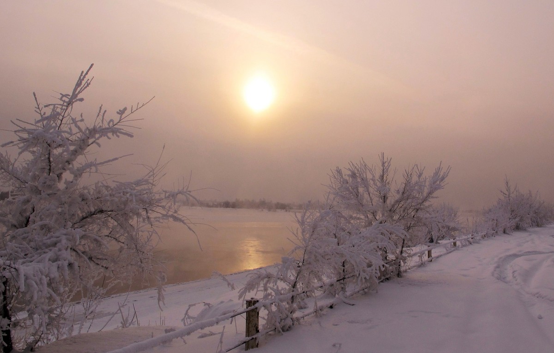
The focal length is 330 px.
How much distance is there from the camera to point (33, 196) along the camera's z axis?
4.05m

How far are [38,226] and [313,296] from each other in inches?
174

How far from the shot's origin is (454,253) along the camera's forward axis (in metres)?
16.8

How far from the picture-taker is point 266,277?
18.4 ft

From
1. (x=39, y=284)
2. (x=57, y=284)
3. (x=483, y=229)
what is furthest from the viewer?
(x=483, y=229)

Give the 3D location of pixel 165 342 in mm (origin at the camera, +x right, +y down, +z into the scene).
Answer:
(-1781, 2655, 5312)

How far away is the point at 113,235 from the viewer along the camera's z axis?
4.74 metres

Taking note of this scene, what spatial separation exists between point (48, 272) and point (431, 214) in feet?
32.6

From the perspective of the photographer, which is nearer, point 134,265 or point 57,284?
point 57,284

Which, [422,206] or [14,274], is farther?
[422,206]

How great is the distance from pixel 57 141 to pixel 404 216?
881 cm

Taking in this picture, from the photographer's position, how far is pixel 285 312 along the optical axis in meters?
5.47

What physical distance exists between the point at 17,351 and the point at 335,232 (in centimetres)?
563

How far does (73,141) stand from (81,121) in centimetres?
30

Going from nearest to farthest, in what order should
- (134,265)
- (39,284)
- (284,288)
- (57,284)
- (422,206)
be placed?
(39,284)
(57,284)
(134,265)
(284,288)
(422,206)

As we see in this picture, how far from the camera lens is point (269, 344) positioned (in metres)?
5.10

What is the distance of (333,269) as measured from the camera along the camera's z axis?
6.95 m

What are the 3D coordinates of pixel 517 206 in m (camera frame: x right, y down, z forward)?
(25.73, 3.16, 35.53)

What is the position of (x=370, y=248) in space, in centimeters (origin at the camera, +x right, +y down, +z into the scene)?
(188, 143, 666)

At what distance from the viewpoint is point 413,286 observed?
29.3ft

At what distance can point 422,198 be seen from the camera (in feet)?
32.4

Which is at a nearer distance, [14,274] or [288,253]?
[14,274]

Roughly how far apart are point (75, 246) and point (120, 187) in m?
0.91
